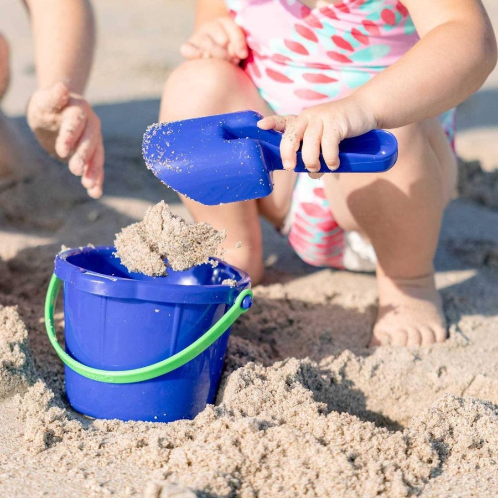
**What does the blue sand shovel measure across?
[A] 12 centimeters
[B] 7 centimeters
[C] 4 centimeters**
B

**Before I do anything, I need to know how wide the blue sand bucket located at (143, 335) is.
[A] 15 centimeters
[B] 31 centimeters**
A

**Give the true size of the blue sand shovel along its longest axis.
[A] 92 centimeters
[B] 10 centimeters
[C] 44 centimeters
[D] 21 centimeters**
D

